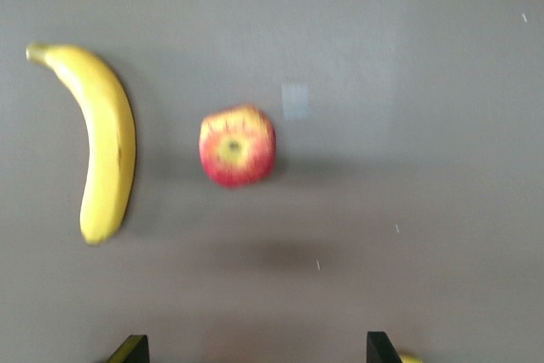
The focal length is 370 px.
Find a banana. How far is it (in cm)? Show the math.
Pixel: (99, 93)
Endpoints: (66, 45), (121, 220)
Apparent size = sqrt((121 - 66)^2 + (220 - 45)^2) = 183 px
Physical size: about 16.5 cm
Distance from the camera = focal length * physical size / apparent size = 370 * 16.5 / 183 = 33.4 cm
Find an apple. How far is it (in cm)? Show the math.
Pixel: (237, 142)
Endpoints: (228, 109), (247, 183)
Apparent size = sqrt((247 - 228)^2 + (183 - 109)^2) = 76 px
Physical size: about 6.3 cm
Distance from the camera = focal length * physical size / apparent size = 370 * 6.3 / 76 = 30.7 cm
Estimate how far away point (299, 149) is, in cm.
35.9
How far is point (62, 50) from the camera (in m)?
0.326
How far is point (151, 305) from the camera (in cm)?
40.5
